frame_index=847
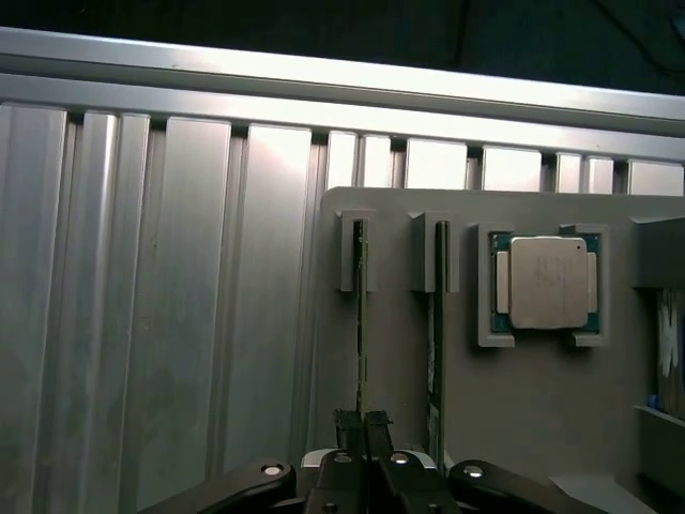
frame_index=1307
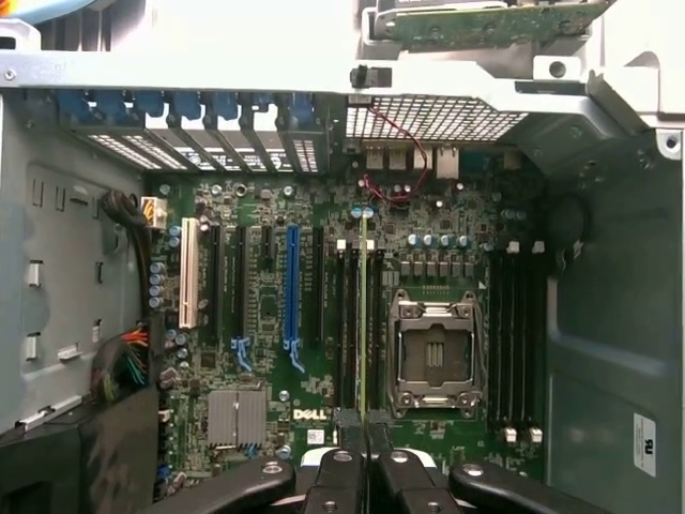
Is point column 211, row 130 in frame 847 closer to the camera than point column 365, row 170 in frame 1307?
Yes
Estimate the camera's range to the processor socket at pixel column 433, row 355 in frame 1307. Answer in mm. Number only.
341
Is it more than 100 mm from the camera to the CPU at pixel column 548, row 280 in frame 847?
Yes
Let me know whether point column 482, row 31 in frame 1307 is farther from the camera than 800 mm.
No
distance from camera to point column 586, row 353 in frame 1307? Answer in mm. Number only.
294
